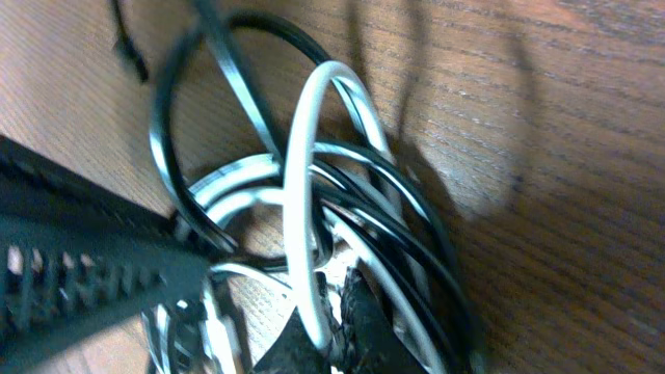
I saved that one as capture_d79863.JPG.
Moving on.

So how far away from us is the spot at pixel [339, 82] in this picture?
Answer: 94 mm.
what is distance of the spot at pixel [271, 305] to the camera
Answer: 123 mm.
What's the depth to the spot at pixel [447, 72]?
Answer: 90 mm.
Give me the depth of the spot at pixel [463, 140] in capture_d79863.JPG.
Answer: 88 mm.
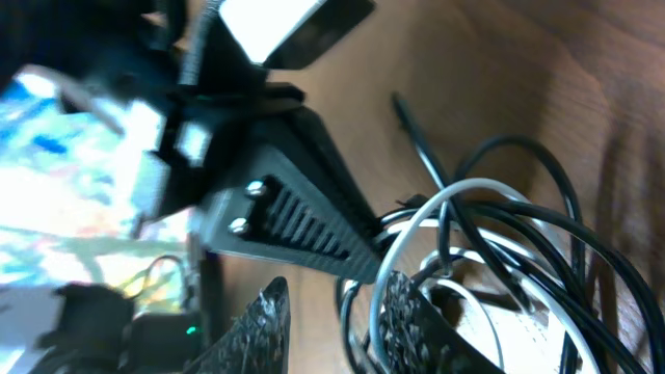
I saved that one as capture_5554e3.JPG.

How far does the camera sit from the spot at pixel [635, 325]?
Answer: 117 mm.
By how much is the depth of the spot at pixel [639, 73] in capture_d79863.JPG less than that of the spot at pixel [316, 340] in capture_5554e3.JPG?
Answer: 185 mm.
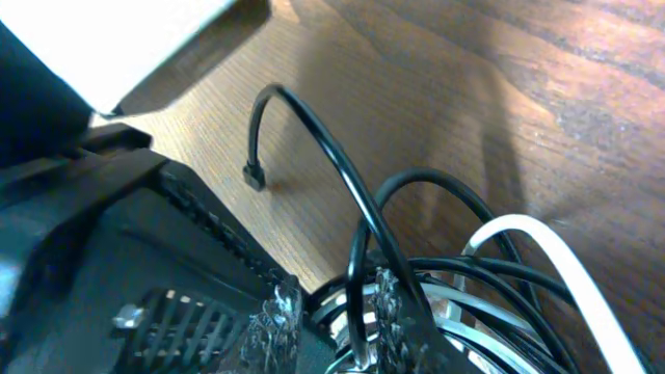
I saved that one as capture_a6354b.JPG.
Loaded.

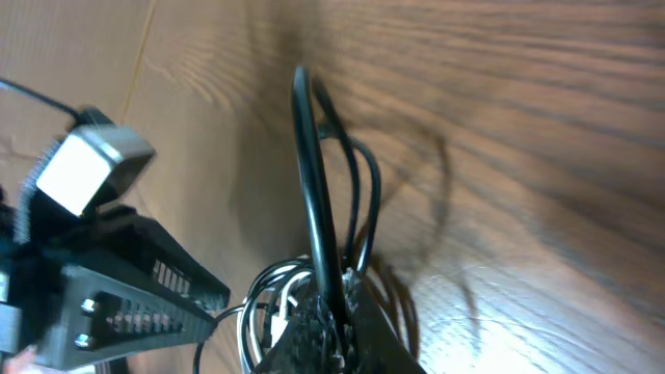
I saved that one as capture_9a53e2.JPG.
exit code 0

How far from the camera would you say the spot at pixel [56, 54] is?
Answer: 630 mm.
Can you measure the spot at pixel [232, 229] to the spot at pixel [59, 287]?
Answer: 144 mm.
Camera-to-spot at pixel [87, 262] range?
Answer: 173 mm.
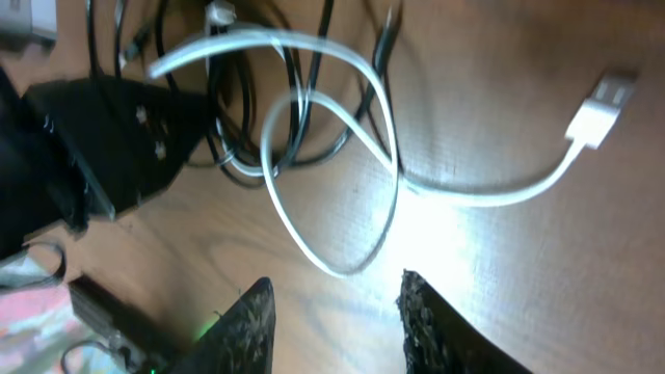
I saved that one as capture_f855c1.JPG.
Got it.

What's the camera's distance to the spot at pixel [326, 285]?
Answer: 251 mm.
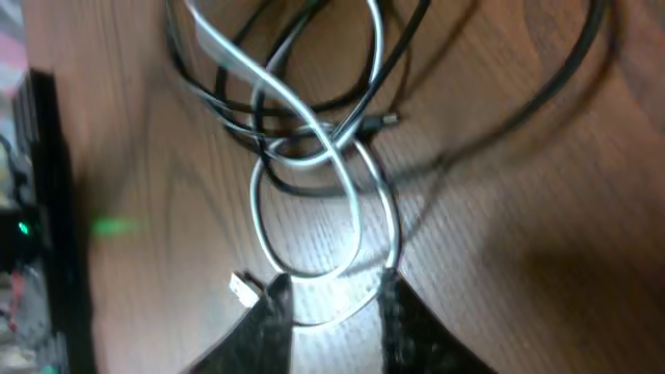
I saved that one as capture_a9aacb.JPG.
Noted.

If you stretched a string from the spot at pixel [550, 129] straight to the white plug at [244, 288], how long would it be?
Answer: 176 mm.
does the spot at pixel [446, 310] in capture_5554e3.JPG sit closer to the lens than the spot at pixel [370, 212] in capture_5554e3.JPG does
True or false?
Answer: False.
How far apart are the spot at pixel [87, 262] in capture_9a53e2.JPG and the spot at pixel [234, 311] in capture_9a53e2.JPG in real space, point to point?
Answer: 124 mm.
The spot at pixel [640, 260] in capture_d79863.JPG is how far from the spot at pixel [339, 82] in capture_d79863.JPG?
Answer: 81 mm.
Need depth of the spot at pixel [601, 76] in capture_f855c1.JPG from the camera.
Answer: 139 mm.
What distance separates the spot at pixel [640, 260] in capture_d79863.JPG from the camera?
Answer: 71 mm.
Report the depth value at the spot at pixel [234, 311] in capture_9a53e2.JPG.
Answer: 269 mm.
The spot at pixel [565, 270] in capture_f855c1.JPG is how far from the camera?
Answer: 169 mm.
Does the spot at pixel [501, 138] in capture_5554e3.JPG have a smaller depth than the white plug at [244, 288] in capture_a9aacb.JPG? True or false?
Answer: True.
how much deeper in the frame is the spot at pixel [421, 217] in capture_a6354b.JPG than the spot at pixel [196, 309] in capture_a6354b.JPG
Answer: 45 mm.
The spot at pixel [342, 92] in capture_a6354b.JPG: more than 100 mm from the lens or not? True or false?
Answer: True.
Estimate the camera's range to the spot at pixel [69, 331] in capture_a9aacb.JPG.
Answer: 292 mm.
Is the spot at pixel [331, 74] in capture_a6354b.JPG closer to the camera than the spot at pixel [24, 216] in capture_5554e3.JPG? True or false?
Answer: True.
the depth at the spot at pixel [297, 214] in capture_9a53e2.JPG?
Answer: 239 mm.
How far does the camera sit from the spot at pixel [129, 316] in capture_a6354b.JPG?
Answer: 78 mm.
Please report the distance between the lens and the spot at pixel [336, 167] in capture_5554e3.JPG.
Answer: 148 mm.
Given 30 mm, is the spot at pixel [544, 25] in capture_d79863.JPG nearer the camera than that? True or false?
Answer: False.
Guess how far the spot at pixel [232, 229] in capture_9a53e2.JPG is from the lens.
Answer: 304 mm.
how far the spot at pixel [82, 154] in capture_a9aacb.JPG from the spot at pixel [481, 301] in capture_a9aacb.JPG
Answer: 381 mm.
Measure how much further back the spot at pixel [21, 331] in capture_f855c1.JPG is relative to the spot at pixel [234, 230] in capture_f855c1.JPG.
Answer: 518 mm.
